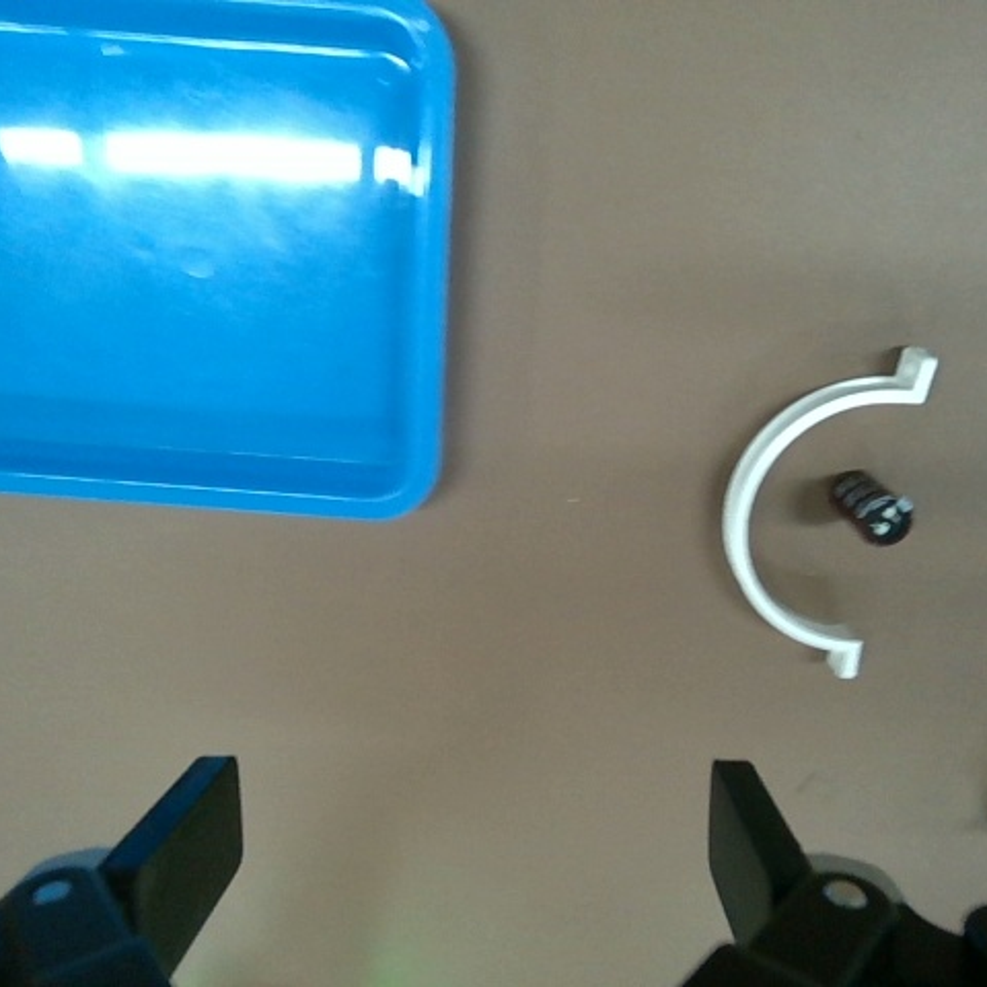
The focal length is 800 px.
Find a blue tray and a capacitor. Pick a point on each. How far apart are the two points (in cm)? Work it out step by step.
Blue tray: at (155, 221), depth ≈ 42.3 cm
Capacitor: at (876, 513), depth ≈ 42.3 cm
Gap across the image ≈ 41.5 cm
Depth gap = 42.3 - 42.3 = 0.0 cm
Distance = √(gap across the image² + depth gap²) = √(41.5² + 0.0²) = 41.5 cm
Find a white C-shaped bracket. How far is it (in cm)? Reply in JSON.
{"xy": [918, 364], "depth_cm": 42.1}
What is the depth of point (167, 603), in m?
0.500
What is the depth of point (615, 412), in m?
0.455
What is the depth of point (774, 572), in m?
0.488
